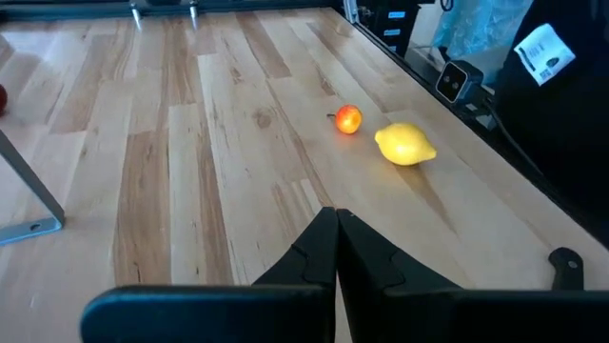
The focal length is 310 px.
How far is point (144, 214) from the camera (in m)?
0.272
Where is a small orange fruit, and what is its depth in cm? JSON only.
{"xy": [347, 114], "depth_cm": 35.7}
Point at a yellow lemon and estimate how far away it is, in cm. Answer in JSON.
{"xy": [404, 146], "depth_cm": 31.3}
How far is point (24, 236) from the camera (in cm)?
24.7
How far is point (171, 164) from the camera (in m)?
0.319
